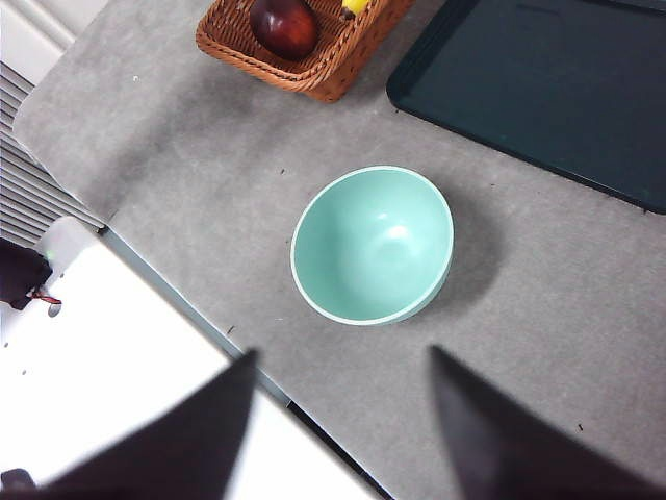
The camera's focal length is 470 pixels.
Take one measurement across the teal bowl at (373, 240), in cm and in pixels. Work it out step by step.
True span ≈ 11.3 cm
Opposite edges: (291, 245), (452, 245)
Apparent span = 452 - 291 = 161 px
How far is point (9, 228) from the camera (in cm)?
121.8
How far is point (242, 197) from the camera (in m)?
0.462
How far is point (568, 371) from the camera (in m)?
0.299
